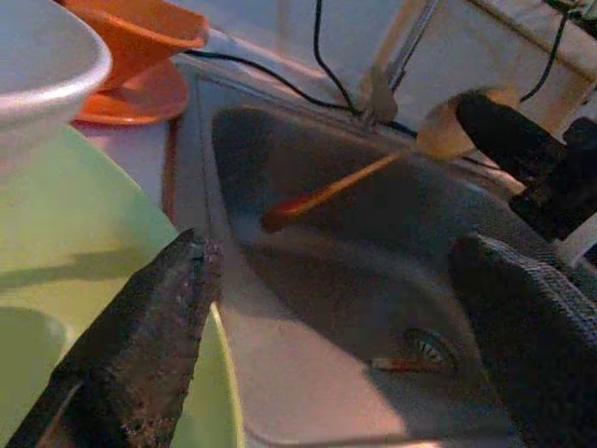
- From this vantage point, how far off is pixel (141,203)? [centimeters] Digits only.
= 15.4
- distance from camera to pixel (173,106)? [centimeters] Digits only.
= 27.5
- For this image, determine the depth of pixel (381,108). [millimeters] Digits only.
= 477
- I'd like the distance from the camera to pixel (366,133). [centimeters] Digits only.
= 50.7
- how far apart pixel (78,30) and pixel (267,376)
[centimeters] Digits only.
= 13.7
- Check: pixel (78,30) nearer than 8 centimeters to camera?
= No
